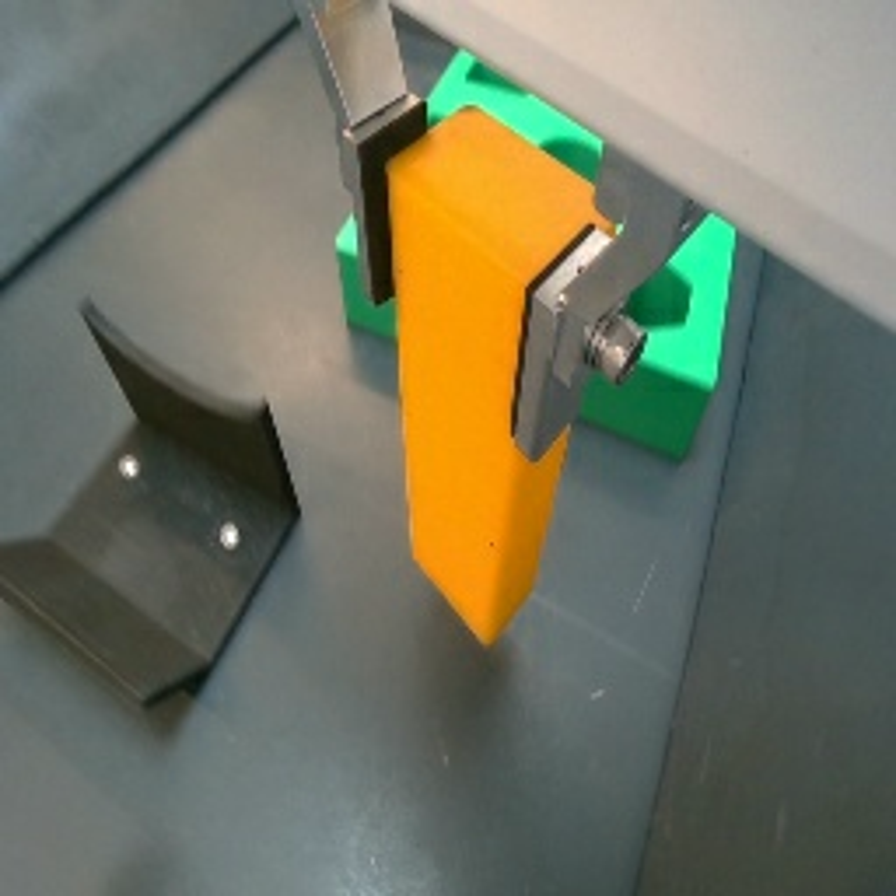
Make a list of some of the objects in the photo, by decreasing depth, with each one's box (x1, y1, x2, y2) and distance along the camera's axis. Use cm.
1. green block with holes: [336, 52, 735, 458], 30.6 cm
2. black metal bracket: [0, 304, 301, 704], 29.1 cm

